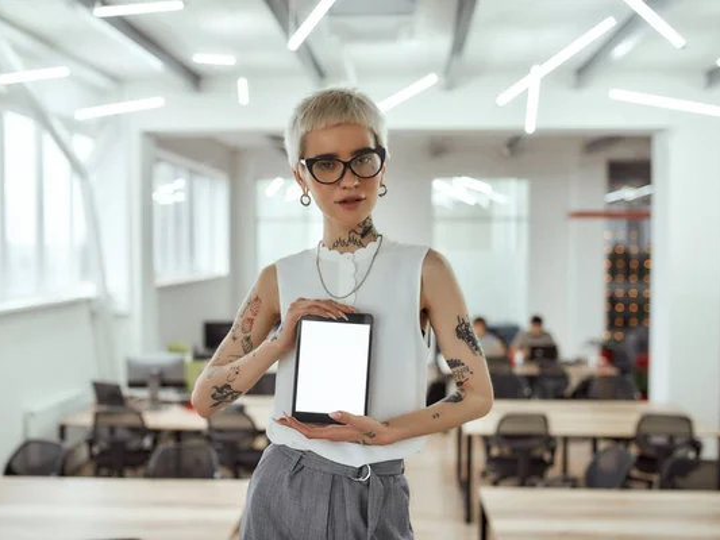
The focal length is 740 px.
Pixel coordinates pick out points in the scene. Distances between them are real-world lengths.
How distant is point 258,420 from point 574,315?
26.9 feet

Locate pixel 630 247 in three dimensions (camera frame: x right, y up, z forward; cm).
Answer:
(527, 43, 1455)

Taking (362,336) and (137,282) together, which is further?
(137,282)

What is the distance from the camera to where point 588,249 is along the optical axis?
13040 millimetres

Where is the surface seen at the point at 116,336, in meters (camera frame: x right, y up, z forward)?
(-2.66, -0.73, 8.07)

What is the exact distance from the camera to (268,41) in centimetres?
652

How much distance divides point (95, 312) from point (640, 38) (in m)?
5.75

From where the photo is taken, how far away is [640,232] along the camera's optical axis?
48.1ft

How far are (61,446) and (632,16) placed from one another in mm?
5190

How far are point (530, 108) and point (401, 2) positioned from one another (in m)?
1.24

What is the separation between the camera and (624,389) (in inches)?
299

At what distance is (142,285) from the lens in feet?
26.7

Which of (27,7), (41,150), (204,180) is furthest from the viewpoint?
(204,180)

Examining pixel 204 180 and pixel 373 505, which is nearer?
pixel 373 505

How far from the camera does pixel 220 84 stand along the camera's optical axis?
791cm

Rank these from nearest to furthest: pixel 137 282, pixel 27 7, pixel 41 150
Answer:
pixel 27 7 < pixel 41 150 < pixel 137 282

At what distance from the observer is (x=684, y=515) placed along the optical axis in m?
3.68

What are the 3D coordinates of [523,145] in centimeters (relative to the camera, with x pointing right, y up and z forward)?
(281, 215, 1279)

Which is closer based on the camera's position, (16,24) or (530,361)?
(16,24)

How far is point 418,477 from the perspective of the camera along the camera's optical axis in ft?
24.0

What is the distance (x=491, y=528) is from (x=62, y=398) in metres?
4.61

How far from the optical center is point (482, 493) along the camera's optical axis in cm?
400

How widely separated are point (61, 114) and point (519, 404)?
5256 millimetres
